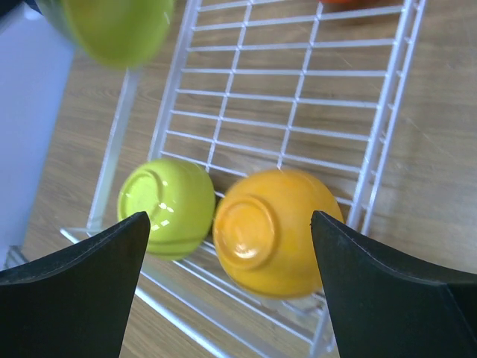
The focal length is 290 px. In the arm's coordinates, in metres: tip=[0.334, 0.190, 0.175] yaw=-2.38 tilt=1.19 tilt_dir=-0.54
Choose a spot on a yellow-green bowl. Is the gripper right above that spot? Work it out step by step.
Yellow-green bowl: pixel (121, 33)
Where the gripper would land: (280, 226)
Gap right in the picture: about -0.089 m
Gap up in the picture: about 0.144 m
Picture right, in the arm's axes = (cos(yaw), sin(yaw)) = (cos(-2.38), sin(-2.38)) = (-0.724, -0.690)
Picture up, in the arm's axes = (-sin(yaw), cos(yaw)) = (0.690, -0.724)
Move = gap right * picture right + gap up * picture up = -0.089 * (-0.724, -0.690) + 0.144 * (0.690, -0.724) = (0.164, -0.043) m
Target = tip + move = (0.334, 0.190) + (0.164, -0.043) = (0.498, 0.147) m
Length of the move = sqrt(0.164^2 + (-0.043)^2) = 0.170 m
Lined up (within 0.02 m)? 0.170 >= 0.02, so no
